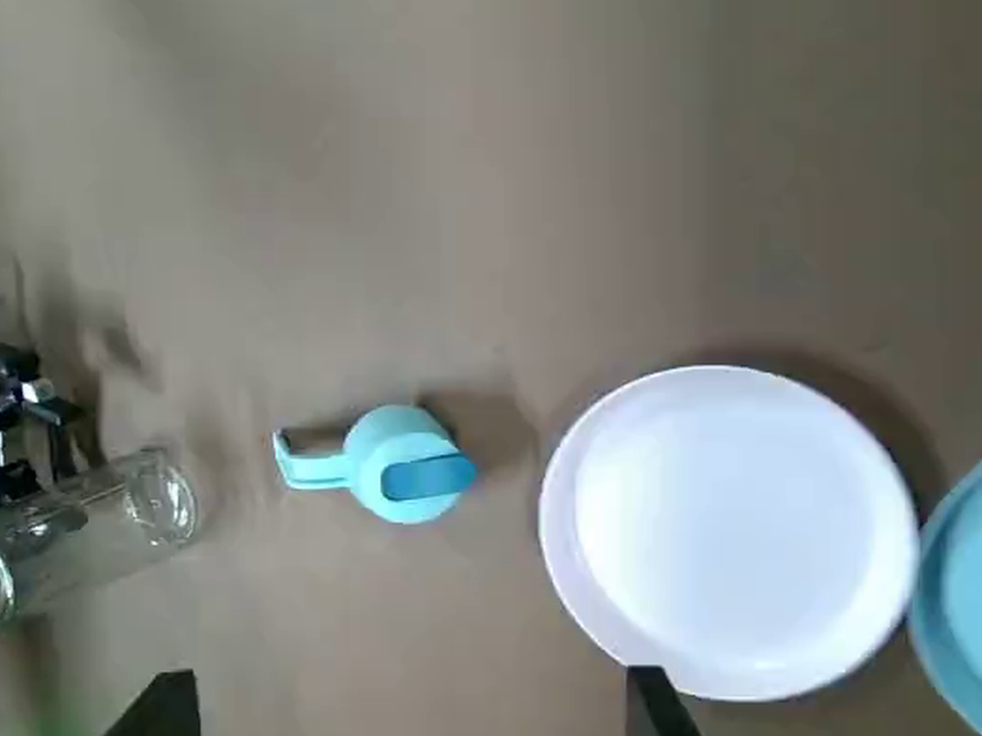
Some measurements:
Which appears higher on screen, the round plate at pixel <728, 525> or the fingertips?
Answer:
The round plate at pixel <728, 525> is higher in the shot.
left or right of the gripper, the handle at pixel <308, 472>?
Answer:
I'm going with left.
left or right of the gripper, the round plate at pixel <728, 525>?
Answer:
I'm going with right.
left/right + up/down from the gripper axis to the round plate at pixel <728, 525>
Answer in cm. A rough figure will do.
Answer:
It's 15 cm right and 3 cm down in the gripper's frame.
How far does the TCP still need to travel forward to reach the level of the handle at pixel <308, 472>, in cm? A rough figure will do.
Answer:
The handle at pixel <308, 472>: 27 cm.
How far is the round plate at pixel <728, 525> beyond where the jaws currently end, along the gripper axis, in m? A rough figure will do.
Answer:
Something like 0.23 m.
